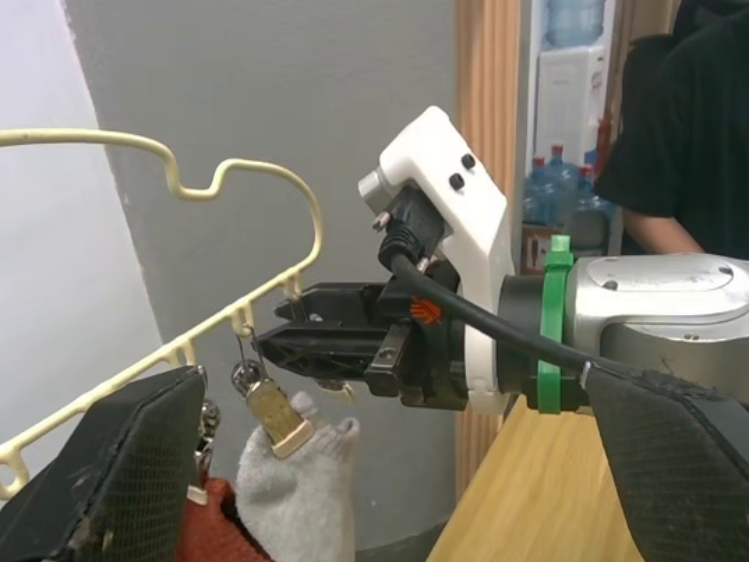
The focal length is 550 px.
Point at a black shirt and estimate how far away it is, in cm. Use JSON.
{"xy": [709, 161], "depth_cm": 87.4}
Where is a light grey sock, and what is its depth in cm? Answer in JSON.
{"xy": [293, 501], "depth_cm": 23.9}
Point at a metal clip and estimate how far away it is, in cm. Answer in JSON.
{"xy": [288, 431], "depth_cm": 23.6}
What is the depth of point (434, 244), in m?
0.18
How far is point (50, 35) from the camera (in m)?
0.78
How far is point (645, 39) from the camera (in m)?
0.91
